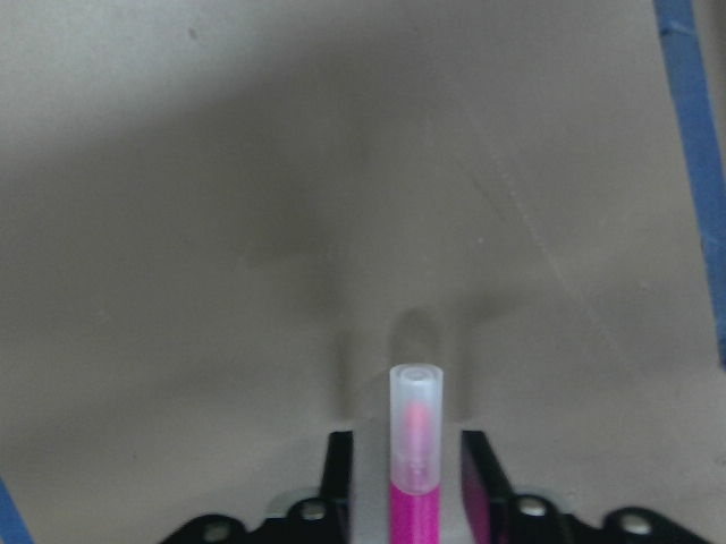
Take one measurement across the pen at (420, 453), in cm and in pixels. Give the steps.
Actual size ~ 1.4 cm
Edge pixels: (390, 453), (439, 453)
Size in the image = 439 - 390 = 49 px
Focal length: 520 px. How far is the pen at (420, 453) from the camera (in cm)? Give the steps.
Depth = focal length * actual size / size in the image = 520 * 1.4 / 49 = 14.9 cm
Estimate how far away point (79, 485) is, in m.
0.174
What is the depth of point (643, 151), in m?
0.151
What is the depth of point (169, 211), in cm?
15.4
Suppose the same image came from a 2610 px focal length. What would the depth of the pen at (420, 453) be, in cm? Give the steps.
Depth = focal length * actual size / size in the image = 2610 * 1.4 / 49 = 74.6 cm
